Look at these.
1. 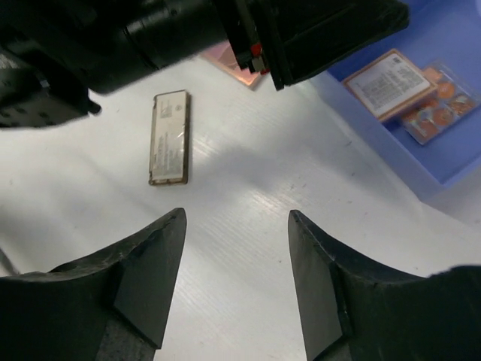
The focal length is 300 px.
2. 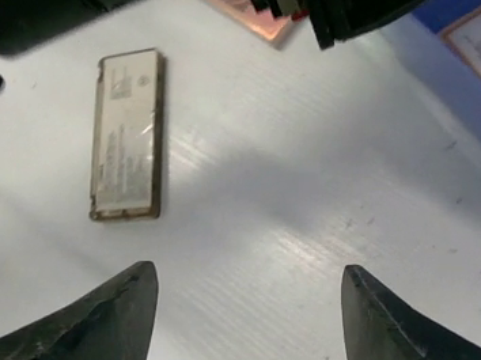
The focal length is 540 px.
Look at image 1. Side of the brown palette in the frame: left.
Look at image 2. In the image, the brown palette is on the left.
